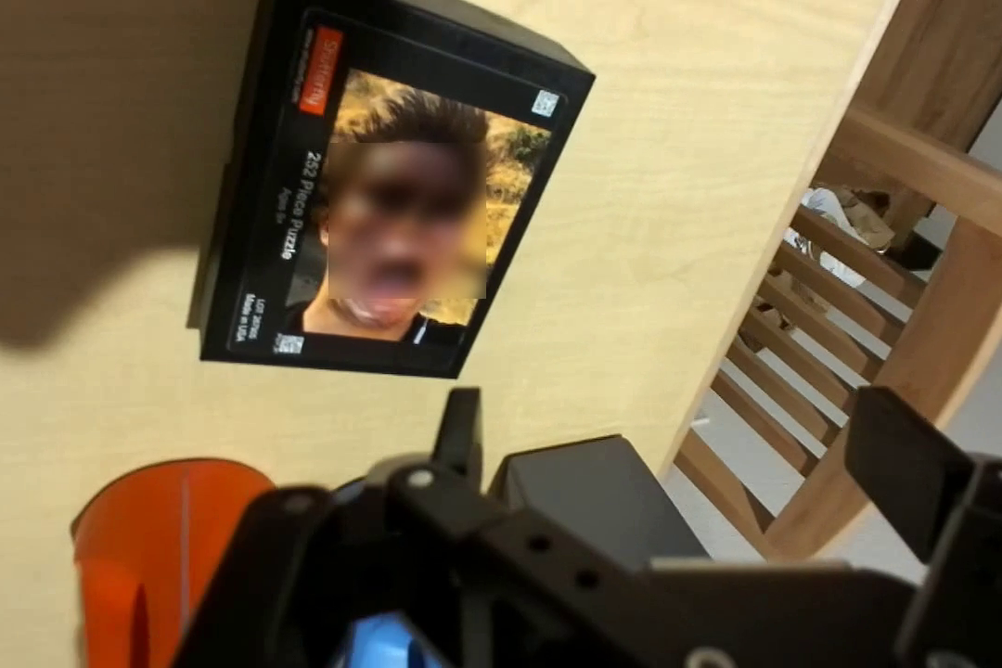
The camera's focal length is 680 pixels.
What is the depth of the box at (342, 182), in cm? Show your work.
Actual size ~ 14.6 cm
Opposite edges: (231, 157), (527, 224)
Size in pixels = sqrt((527 - 231)**2 + (224 - 157)**2) = 303 px
Distance from the camera = focal length * actual size / size in pixels = 680 * 14.6 / 303 = 32.8 cm
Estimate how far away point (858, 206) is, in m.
1.352
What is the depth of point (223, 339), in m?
0.347
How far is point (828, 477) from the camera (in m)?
0.713
